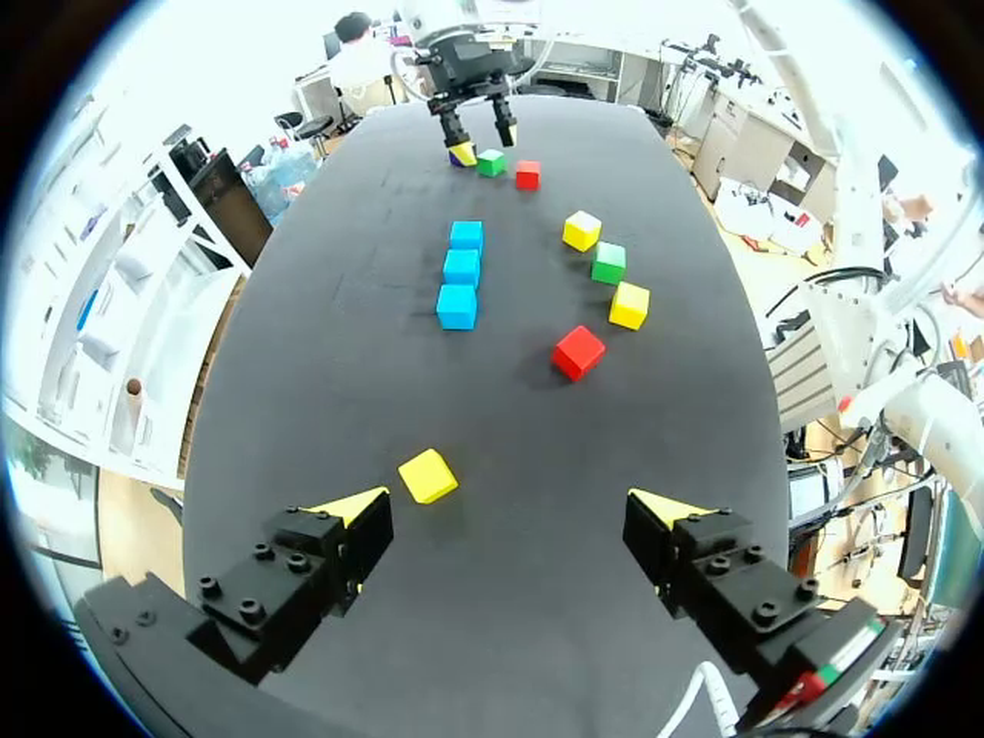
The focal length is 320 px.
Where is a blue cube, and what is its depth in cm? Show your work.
Location: (458, 299)
Edge pixels: (457, 285), (457, 329)
Size in the image = 329 − 285 = 44 px
Real size ≈ 4.1 cm
Distance from the camera = focal length × real size ÷ size in the image = 320 × 4.1 ÷ 44 = 29.8 cm
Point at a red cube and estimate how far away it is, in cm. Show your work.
Location: (578, 352)
Edge pixels: (561, 370), (594, 336)
Size in the image = √((594 − 561)² + (370 − 336)²) = 47 px
Real size ≈ 4.0 cm
Distance from the camera = focal length × real size ÷ size in the image = 320 × 4.0 ÷ 47 = 27.2 cm
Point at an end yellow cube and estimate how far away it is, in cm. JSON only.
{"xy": [581, 229], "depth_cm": 31.4}
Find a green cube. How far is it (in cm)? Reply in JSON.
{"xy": [609, 257], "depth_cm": 29.8}
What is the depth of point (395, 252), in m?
0.343
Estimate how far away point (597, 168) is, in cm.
41.6
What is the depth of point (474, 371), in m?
0.284
